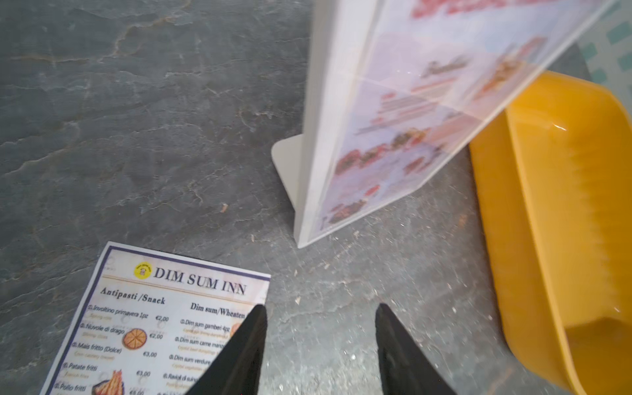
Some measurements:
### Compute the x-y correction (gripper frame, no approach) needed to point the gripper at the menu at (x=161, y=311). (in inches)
5in left, 3in down.

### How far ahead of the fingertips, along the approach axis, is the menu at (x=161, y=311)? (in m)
0.06m.

